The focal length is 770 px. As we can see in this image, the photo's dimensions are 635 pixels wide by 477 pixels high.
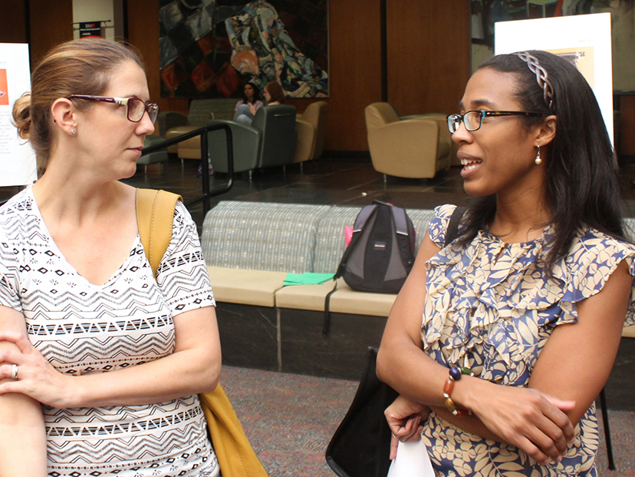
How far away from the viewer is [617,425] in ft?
10.9

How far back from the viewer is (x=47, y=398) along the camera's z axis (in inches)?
49.4

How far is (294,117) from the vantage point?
9.88m

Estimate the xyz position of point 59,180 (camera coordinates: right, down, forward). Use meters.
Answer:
(-0.48, -0.11, 1.41)

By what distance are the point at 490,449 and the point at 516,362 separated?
0.18 m

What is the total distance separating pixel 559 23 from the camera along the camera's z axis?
2492 millimetres

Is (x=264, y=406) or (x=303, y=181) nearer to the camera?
(x=264, y=406)

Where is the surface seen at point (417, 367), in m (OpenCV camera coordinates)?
(0.19, 0.24, 1.47)

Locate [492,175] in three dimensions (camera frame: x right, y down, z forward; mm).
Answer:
(327, -117, 1457)

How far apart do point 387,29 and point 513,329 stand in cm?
1055

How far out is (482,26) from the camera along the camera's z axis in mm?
10842

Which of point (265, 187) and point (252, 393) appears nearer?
point (252, 393)

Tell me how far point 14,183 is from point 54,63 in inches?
73.4

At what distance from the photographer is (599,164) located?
4.77 feet

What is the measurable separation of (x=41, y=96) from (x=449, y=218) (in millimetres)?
868

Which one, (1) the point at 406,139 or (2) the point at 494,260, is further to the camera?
(1) the point at 406,139

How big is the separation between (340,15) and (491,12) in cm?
227

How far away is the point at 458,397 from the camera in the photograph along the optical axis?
1.39 metres

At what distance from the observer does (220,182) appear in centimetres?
913

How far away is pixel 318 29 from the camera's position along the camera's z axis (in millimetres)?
11738

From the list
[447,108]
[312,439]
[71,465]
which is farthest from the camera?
[447,108]

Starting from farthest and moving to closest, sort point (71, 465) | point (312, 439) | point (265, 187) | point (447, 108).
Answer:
1. point (447, 108)
2. point (265, 187)
3. point (312, 439)
4. point (71, 465)

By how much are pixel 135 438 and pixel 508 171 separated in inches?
32.9
